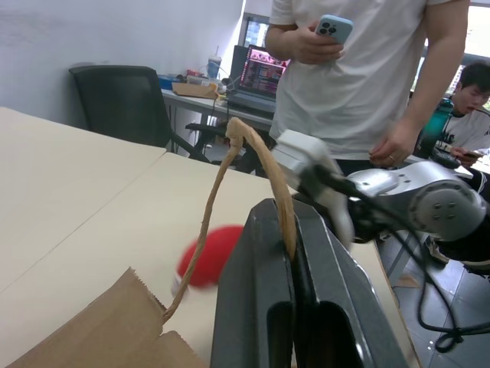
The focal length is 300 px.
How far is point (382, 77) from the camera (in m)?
0.81
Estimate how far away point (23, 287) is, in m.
0.33
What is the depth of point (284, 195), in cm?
7.2
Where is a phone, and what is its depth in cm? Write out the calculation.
Position in the image: (332, 26)
Endpoints: (319, 20), (349, 34)
Size in the image = √((349 - 319)² + (34 - 20)²) = 33 px
Physical size ≈ 7.9 cm
Depth = focal length · physical size / size in the image = 300 · 7.9 / 33 = 71.8 cm
